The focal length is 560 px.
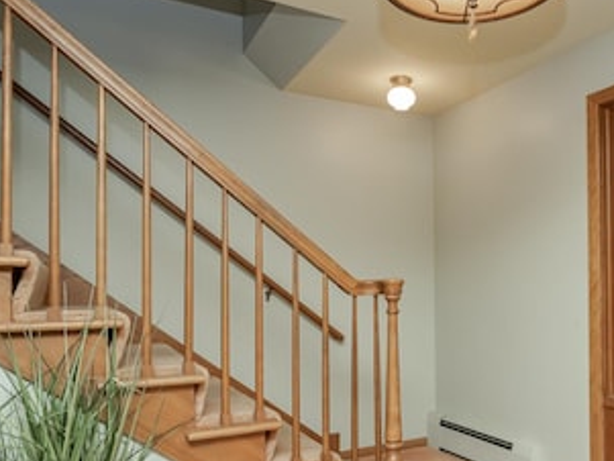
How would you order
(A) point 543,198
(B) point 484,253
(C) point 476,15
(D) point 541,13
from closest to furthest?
(C) point 476,15 < (D) point 541,13 < (A) point 543,198 < (B) point 484,253

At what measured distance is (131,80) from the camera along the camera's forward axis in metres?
3.45

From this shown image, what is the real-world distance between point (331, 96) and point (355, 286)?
6.03ft

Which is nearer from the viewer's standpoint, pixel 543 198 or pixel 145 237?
pixel 145 237

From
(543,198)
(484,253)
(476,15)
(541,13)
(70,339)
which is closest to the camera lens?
(476,15)

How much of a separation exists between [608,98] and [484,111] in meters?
1.02

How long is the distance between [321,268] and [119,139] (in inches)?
64.6

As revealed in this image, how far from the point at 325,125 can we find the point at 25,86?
1555mm

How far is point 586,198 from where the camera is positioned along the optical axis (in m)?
2.51

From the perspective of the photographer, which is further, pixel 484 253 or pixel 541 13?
pixel 484 253

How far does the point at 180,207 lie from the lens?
3.40 m

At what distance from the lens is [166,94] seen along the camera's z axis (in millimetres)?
3496

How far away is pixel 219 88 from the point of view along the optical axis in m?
3.58

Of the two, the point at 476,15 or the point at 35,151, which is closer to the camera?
the point at 476,15

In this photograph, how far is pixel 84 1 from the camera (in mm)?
3448

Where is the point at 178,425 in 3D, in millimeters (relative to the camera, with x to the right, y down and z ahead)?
(-422, 679, 2031)

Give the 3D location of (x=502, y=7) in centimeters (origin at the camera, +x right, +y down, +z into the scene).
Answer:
(52, -58, 147)

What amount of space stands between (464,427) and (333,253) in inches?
55.2

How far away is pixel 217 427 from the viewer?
2.07m

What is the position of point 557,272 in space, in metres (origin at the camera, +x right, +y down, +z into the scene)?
(1.28, 0.21, 2.68)

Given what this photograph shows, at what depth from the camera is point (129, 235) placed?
333 centimetres

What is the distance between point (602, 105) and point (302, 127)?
1.85 meters

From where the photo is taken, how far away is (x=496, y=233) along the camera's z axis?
10.6ft
